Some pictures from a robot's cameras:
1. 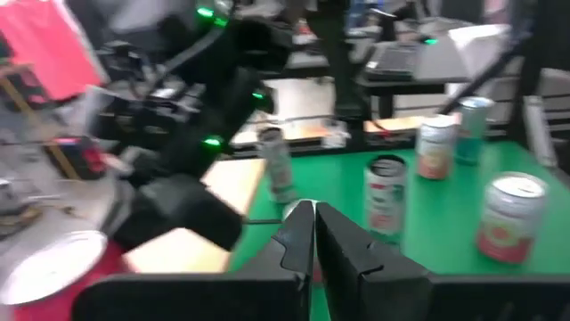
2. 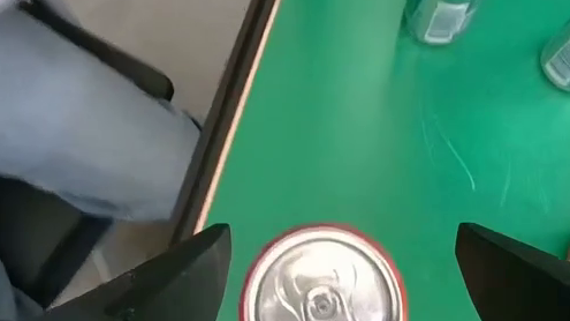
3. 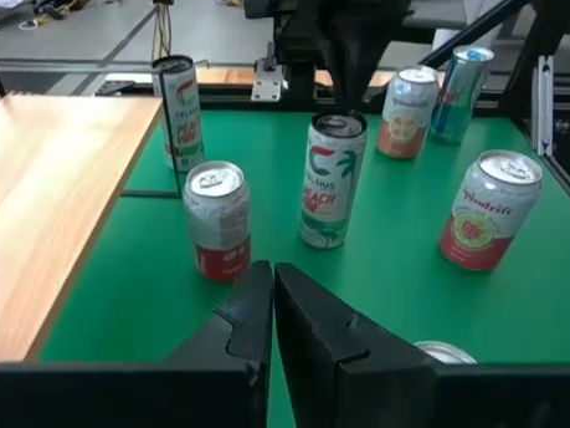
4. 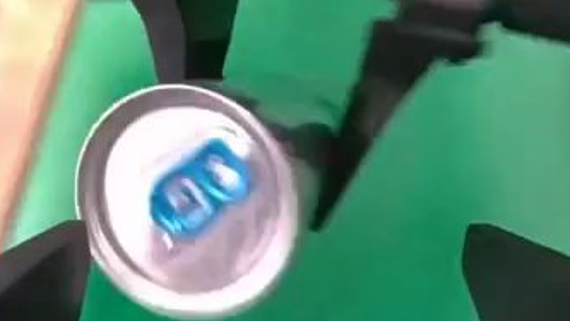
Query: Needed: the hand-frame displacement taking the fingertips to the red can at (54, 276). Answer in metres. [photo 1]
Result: 0.154 to the left, 0.070 down and 0.044 forward
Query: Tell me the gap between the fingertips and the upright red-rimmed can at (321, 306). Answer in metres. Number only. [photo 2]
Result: 0.032
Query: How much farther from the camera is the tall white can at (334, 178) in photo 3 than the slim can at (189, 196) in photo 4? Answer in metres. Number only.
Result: 0.271
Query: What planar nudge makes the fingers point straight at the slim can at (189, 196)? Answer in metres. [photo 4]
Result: 0.019 to the left and 0.001 up
